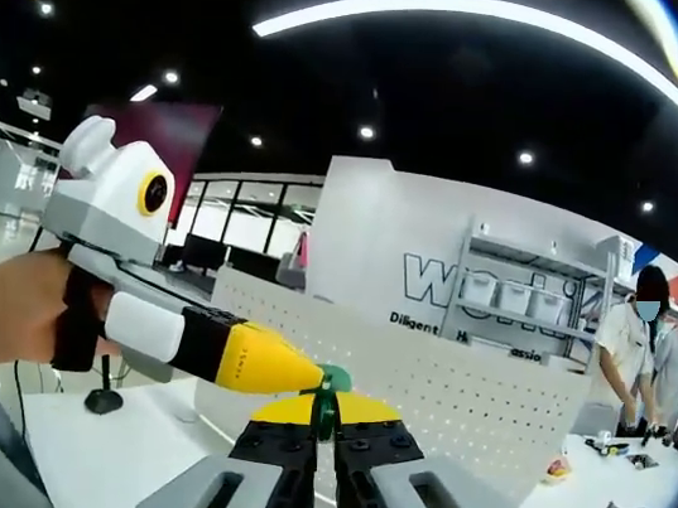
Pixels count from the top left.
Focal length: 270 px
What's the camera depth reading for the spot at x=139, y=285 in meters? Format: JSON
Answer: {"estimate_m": 0.08}
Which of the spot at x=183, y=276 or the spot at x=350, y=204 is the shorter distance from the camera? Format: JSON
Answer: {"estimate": "spot at x=183, y=276"}
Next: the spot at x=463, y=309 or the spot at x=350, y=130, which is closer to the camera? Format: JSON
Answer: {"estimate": "spot at x=463, y=309"}
